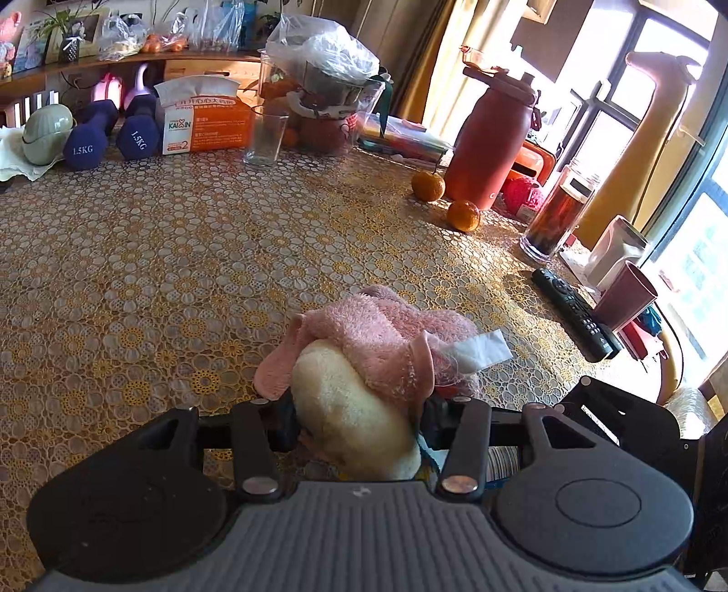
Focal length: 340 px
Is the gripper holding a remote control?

No, the remote control is lying off to the right, away from the gripper.

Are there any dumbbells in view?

Yes, there are dumbbells at the back left.

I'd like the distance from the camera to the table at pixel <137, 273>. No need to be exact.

237 millimetres.

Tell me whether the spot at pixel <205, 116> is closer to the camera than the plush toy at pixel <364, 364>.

Nope.

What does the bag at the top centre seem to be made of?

It seems to be made of thin, see-through plastic.

